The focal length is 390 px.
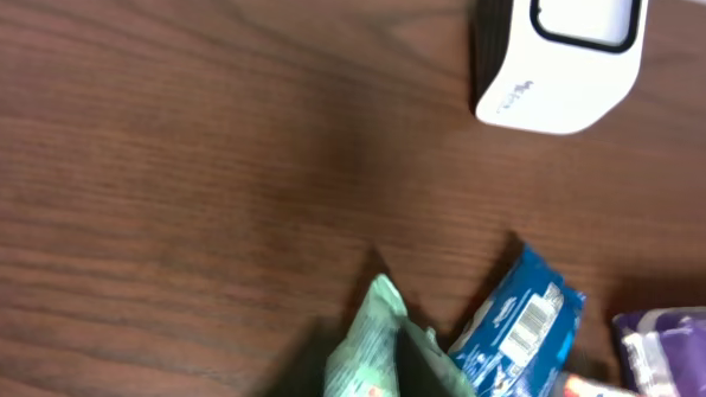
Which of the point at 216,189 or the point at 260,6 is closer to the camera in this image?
the point at 216,189

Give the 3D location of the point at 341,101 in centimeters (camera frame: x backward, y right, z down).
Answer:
(-25.4, -0.7, -6.4)

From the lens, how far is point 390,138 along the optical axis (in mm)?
254

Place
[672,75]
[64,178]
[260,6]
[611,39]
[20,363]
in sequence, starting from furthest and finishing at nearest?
[672,75] > [260,6] > [611,39] > [64,178] > [20,363]

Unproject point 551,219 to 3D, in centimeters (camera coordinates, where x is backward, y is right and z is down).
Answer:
(-26.5, 13.8, 1.5)

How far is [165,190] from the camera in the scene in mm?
215

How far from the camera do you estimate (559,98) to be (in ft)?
0.767

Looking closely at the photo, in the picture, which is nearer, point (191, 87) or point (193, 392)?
point (193, 392)

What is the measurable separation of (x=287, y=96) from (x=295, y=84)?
0.034ft

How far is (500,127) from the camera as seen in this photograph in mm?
276

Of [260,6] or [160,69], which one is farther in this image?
[260,6]

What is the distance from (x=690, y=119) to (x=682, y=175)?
0.058 m

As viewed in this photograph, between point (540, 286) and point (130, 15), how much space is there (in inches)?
11.55

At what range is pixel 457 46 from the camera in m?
0.288

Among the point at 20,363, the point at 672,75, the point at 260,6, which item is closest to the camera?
the point at 20,363

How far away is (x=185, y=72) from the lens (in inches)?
9.29

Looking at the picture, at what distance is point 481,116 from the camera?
26.0cm

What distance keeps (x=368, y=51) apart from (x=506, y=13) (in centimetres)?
9.1

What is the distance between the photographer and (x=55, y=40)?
0.225 meters

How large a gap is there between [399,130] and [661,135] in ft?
0.753

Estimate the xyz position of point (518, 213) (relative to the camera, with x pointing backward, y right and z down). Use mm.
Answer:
(-260, 113, 10)

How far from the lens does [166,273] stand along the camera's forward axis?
8.03 inches

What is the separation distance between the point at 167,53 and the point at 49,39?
0.210 feet
